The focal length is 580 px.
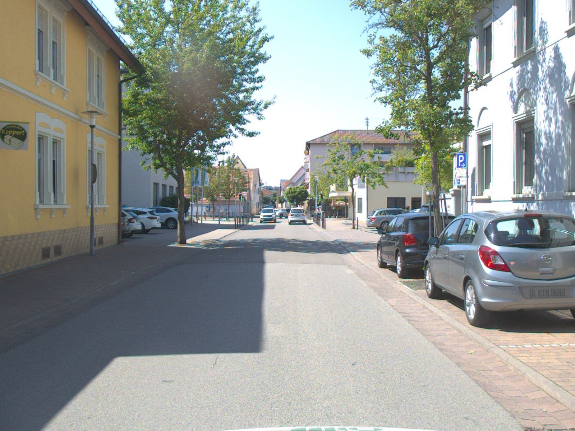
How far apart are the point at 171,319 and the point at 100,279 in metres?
5.85

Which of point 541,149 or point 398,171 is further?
point 398,171

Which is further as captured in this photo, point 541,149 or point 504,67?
point 504,67

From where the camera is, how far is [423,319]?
882cm

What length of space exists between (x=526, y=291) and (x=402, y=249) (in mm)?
6346

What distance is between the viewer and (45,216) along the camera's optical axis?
1586 cm

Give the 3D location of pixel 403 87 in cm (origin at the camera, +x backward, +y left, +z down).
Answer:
(-1257, -254, -267)

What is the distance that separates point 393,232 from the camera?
47.2 feet

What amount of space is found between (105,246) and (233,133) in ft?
31.0

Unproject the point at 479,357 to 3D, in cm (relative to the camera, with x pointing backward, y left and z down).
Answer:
(-691, -231, 163)

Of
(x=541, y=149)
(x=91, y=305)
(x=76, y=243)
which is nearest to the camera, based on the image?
(x=91, y=305)

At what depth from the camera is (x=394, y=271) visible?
1443 cm

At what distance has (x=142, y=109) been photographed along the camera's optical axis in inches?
1094

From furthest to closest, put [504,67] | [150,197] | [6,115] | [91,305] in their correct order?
[150,197] → [504,67] → [6,115] → [91,305]

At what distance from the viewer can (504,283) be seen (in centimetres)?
727

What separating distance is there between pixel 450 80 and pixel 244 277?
637 centimetres

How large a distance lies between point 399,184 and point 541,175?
45.9 meters

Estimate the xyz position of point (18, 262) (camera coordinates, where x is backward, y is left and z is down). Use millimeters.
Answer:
(-14129, 6434, 1081)

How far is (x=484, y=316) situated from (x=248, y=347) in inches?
123

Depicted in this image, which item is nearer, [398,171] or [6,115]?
[6,115]

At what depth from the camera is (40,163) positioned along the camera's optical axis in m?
16.2

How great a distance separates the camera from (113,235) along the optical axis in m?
23.0

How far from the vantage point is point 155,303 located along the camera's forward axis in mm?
10859
